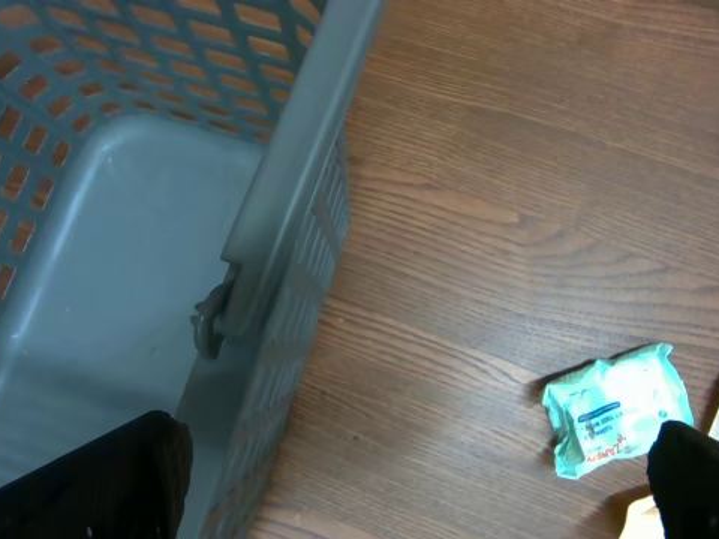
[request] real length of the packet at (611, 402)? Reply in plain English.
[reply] 4.1 inches or so.
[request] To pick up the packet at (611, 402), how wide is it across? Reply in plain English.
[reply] Looks like 2.9 inches.
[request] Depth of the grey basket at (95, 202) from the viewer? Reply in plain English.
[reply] The depth is 15.5 inches.
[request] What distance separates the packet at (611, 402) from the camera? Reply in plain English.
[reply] It's roughly 14.4 inches from the lens.
